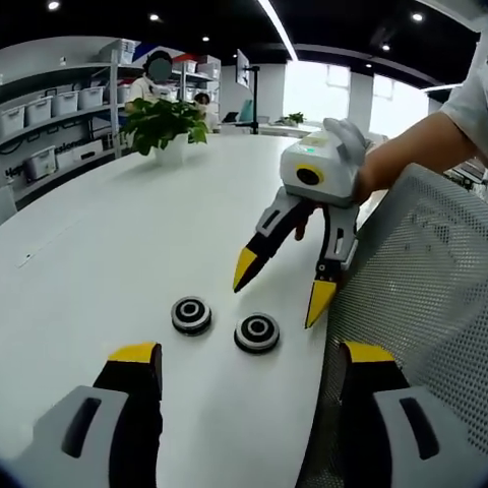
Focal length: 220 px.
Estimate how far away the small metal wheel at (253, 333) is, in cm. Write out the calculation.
Physical size ≈ 4.2 cm
Endpoints: (234, 333), (279, 333)
Size in the image = 279 - 234 = 45 px
Depth = focal length · physical size / size in the image = 220 · 4.2 / 45 = 20.5 cm
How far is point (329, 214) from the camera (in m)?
0.214
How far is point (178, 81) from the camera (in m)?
2.542
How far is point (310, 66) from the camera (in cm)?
367.2
